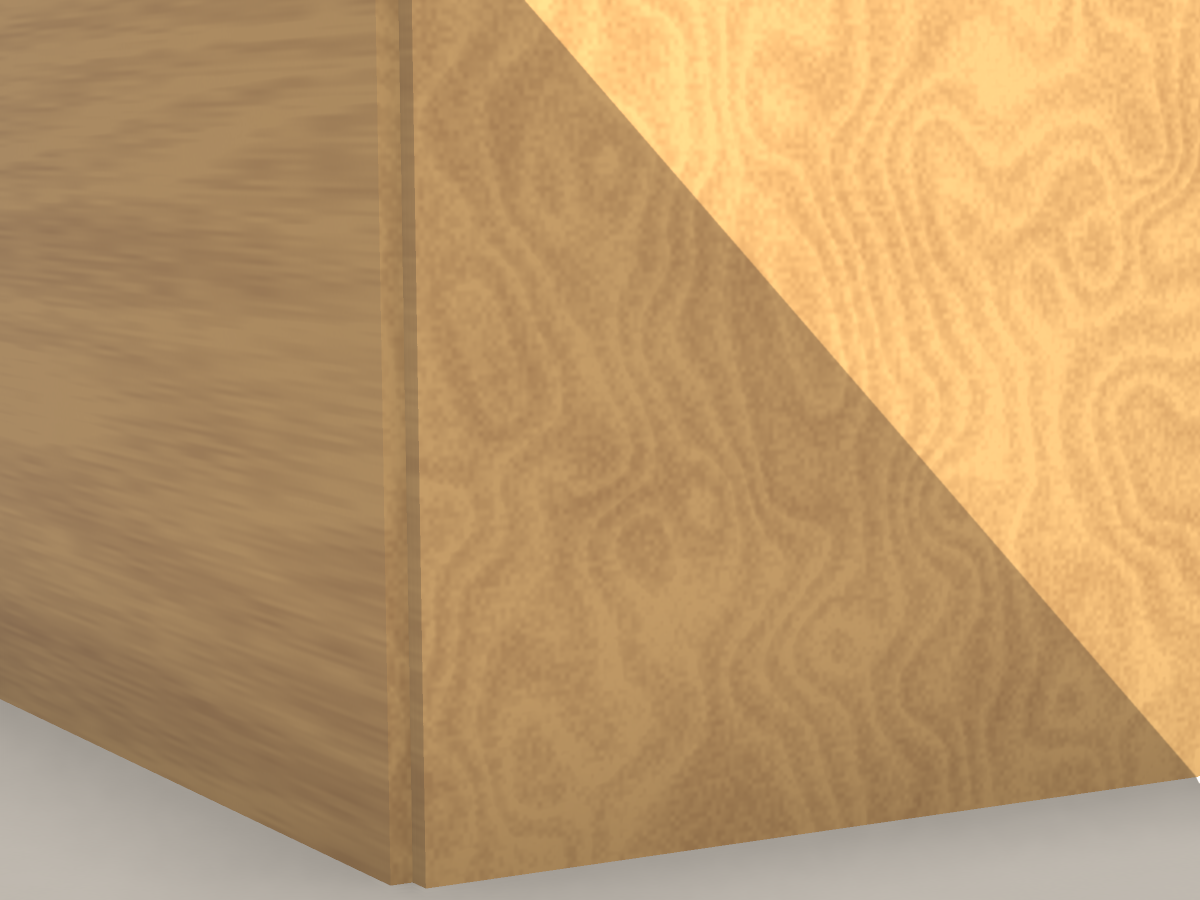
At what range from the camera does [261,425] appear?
1.522 feet

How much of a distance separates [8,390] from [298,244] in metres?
0.136

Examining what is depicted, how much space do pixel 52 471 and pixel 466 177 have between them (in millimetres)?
151

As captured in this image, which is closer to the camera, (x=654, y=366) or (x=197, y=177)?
(x=654, y=366)

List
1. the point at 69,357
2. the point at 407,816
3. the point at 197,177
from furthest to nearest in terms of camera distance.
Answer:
the point at 69,357
the point at 197,177
the point at 407,816

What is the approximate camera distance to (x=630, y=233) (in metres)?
0.439

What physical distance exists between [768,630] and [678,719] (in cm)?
2.0

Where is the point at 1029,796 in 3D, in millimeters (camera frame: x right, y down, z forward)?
(68, 55, 484)

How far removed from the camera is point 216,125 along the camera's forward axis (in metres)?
0.472

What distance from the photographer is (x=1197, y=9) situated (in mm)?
487

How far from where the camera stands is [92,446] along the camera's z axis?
1.733 ft

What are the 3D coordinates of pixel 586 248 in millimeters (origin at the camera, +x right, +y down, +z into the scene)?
(-2, -29, 436)

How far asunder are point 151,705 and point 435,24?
145 mm

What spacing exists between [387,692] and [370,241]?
0.208 feet

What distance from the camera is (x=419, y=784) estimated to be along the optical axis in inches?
16.99

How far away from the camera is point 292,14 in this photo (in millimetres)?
445

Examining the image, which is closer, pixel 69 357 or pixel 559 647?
pixel 559 647

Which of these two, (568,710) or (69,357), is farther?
(69,357)

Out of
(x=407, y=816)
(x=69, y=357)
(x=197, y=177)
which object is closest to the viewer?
(x=407, y=816)

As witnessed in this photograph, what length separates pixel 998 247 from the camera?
1.547 ft

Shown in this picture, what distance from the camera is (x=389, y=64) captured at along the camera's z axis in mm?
423

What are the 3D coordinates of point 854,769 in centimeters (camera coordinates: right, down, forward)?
(3.9, 4.9, 46.7)

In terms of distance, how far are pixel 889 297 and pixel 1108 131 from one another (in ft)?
0.159
